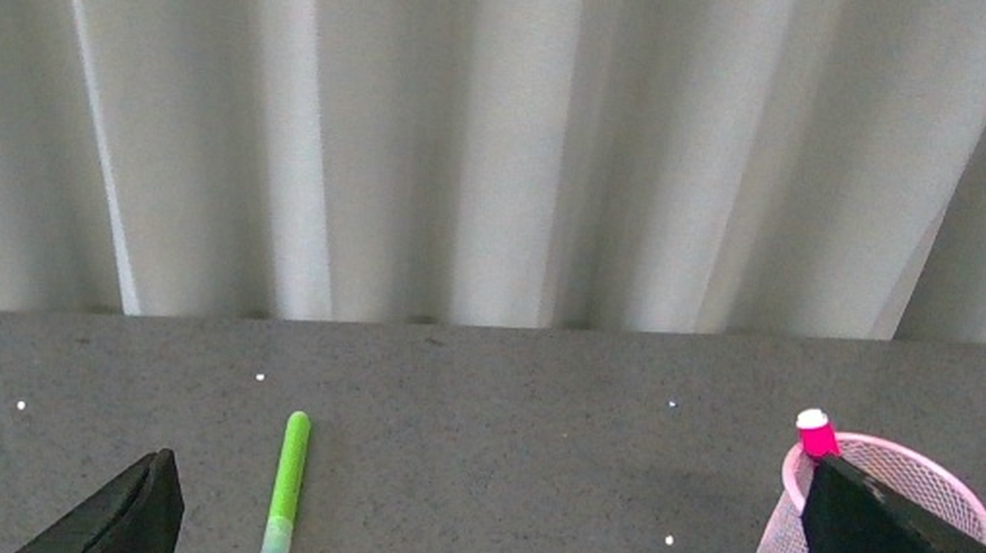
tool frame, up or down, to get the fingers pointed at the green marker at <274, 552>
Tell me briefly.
Move down.
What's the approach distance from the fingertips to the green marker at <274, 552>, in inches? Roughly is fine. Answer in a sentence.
Along where the gripper points, the separation between its tips and the green marker at <274, 552> is 9 inches.
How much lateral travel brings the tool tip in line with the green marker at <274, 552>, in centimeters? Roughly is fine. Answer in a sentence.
Relative to the jaws, the side-to-side position of the green marker at <274, 552> is 9 centimeters left.
